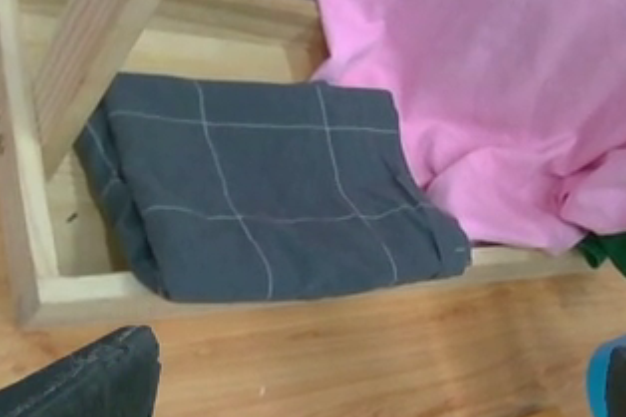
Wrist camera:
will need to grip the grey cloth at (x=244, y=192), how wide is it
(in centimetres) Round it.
24 cm
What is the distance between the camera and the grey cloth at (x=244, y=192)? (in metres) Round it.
0.52 m
